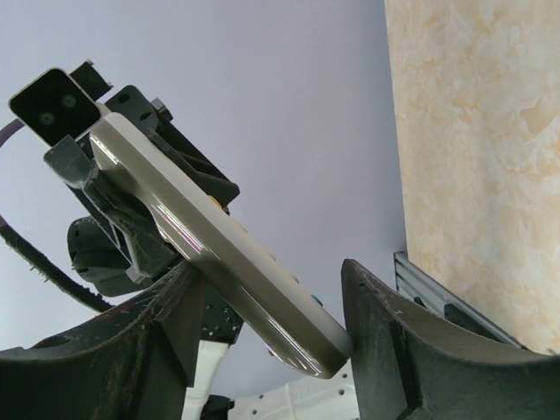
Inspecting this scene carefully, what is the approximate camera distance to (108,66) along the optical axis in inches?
25.41

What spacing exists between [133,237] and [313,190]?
569 millimetres

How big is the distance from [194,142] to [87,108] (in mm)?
429

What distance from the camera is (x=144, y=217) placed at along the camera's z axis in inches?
6.20

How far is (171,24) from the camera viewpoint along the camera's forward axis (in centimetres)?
64.1

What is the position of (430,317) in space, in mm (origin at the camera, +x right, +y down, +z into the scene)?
(35, 25, 88)

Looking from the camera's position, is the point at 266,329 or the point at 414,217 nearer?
the point at 266,329

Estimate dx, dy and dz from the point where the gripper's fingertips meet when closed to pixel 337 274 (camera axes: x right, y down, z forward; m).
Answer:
(0.117, 0.107, 0.606)

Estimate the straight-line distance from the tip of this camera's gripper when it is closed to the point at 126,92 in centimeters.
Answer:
15.7

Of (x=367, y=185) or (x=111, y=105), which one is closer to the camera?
(x=111, y=105)

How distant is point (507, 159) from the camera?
38.4 cm

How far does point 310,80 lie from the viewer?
2.224ft

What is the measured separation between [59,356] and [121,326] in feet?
0.09

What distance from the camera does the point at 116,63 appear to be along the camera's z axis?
645mm

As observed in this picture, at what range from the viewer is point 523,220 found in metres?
0.37

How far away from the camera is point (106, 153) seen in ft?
0.48

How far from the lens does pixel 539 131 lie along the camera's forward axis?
1.099 ft

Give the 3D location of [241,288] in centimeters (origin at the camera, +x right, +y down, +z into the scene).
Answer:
(-1.2, 2.5, 12.3)

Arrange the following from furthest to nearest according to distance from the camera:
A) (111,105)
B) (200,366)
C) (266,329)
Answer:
1. (200,366)
2. (111,105)
3. (266,329)

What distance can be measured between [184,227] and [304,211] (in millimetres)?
598

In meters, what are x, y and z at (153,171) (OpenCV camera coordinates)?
(-0.046, -0.014, 0.138)

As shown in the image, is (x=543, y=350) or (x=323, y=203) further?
(x=323, y=203)

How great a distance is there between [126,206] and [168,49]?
0.58 m

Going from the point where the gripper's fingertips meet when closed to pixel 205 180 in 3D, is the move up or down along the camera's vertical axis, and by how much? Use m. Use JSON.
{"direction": "up", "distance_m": 0.037}

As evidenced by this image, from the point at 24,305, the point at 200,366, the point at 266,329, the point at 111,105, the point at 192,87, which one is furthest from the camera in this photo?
the point at 24,305

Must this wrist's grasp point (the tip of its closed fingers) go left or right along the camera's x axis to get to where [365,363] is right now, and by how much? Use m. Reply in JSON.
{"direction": "right", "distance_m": 0.027}

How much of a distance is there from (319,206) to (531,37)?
44.7 centimetres
